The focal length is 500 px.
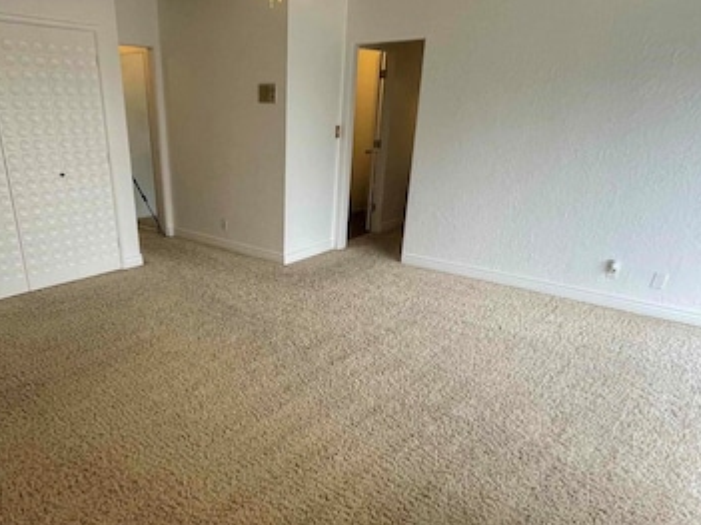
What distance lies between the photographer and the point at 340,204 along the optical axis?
17.0 ft

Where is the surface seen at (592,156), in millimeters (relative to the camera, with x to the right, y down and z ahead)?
(1661, -697, 3986)

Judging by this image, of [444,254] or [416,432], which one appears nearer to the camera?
[416,432]

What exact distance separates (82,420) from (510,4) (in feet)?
13.0

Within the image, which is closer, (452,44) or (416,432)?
(416,432)

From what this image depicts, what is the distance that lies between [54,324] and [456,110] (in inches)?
137

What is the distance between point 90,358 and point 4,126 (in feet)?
6.17

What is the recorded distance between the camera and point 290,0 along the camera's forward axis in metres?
4.15

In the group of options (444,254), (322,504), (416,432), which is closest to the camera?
(322,504)

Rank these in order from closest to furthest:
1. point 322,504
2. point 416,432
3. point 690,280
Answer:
point 322,504 < point 416,432 < point 690,280

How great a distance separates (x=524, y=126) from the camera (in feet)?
13.7

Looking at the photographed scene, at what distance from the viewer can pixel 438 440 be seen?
2283mm

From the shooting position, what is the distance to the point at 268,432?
220cm

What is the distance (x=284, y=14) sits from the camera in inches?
164

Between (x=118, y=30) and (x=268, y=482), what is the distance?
4321mm

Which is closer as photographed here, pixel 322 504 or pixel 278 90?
pixel 322 504

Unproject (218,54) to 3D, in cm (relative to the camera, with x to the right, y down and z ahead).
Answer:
(-122, -179, 458)

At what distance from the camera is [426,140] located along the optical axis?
454cm

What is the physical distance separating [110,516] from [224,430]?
0.65 meters

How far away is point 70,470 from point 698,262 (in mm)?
4062

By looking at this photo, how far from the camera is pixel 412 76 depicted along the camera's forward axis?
5.79 meters

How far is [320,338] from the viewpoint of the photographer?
10.5 ft

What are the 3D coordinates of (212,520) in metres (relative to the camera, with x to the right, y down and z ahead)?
(-0.51, 0.96, 1.67)
